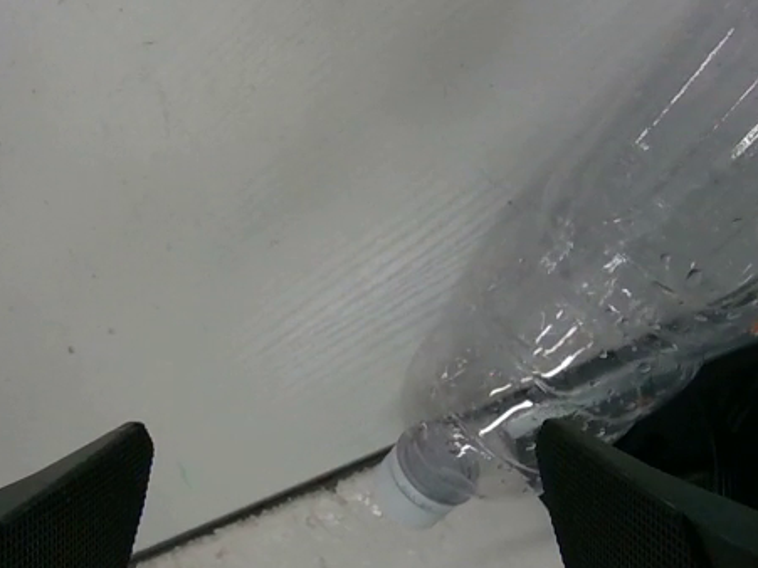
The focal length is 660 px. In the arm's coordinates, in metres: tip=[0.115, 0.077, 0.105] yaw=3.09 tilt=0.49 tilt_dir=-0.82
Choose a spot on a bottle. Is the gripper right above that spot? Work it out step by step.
Bottle: pixel (720, 177)
Where the gripper would land: (450, 257)
Gap right in the picture ≈ 0.076 m
Gap up in the picture ≈ 0.036 m
Picture right, in the arm's axes = (cos(yaw), sin(yaw)) = (cos(3.09), sin(3.09)) = (-0.999, 0.052)
Picture up, in the arm's axes = (-sin(yaw), cos(yaw)) = (-0.052, -0.999)
Move = gap right * picture right + gap up * picture up = 0.076 * (-0.999, 0.052) + 0.036 * (-0.052, -0.999) = (-0.078, -0.032) m
Goal = tip + move = (0.115, 0.077) + (-0.078, -0.032) = (0.037, 0.045) m
Length of the move = sqrt((-0.078)^2 + (-0.032)^2) = 0.084 m
Lined up (within 0.02 m)? 0.084 >= 0.02, so no
